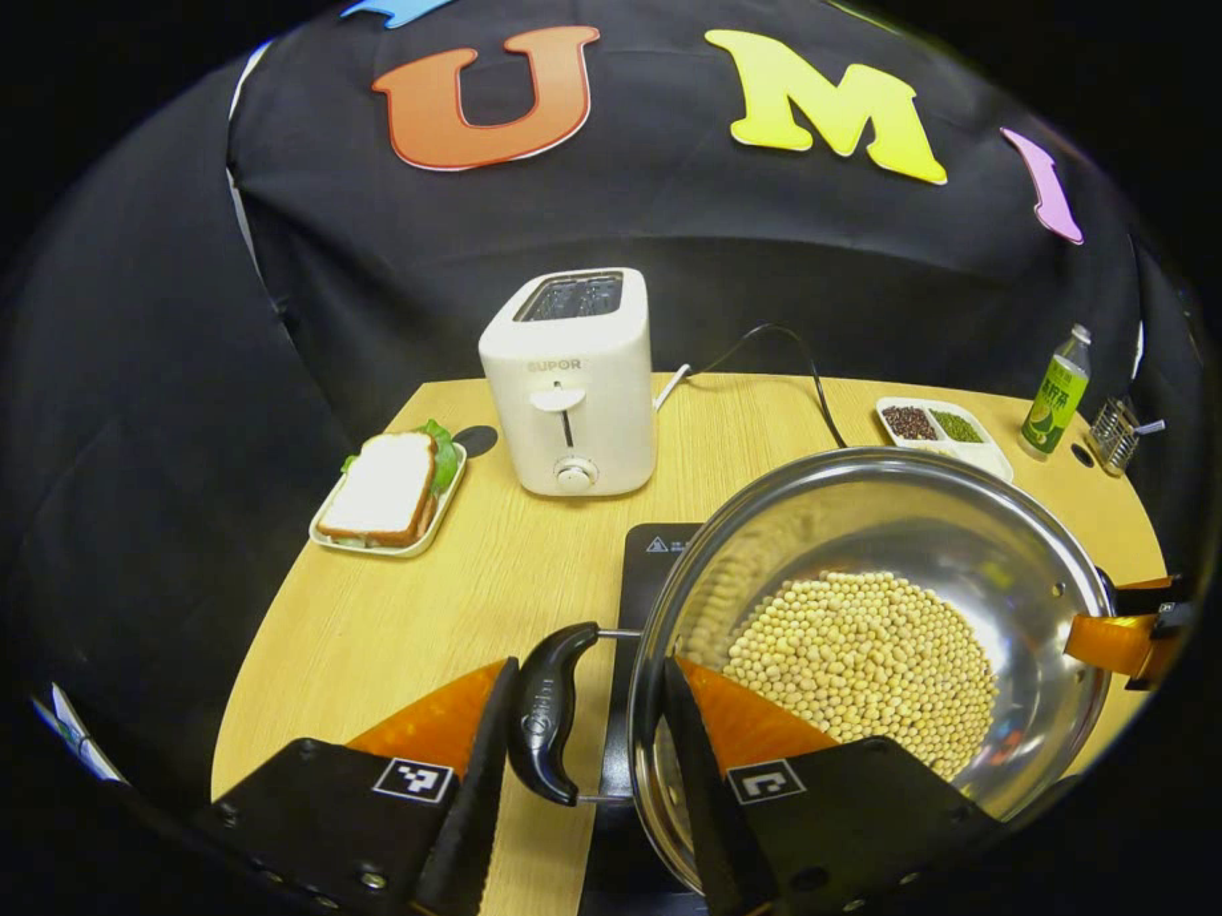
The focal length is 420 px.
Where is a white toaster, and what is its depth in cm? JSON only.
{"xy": [563, 343], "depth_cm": 25.1}
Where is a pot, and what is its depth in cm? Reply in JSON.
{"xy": [858, 509], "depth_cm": 20.0}
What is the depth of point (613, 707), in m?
0.190
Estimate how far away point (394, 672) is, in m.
0.235
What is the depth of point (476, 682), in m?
0.119
